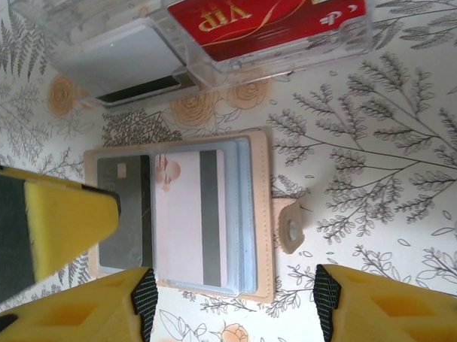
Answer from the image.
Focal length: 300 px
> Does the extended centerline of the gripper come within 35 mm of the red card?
nope
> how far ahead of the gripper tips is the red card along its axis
around 108 mm
